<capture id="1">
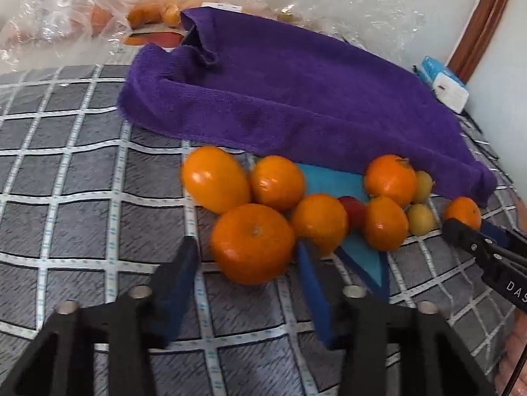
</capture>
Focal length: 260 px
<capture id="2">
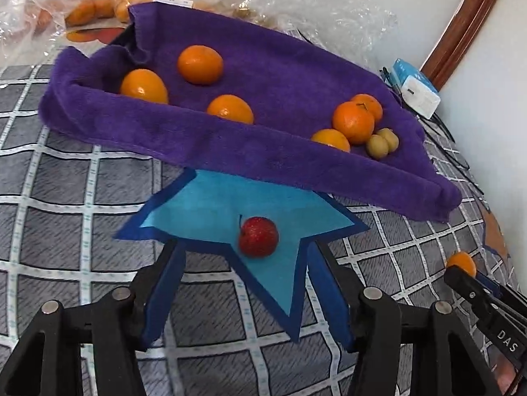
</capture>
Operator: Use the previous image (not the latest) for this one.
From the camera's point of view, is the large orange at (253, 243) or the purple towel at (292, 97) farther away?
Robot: the purple towel
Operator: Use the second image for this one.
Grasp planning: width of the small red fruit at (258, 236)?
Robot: 2.2 centimeters
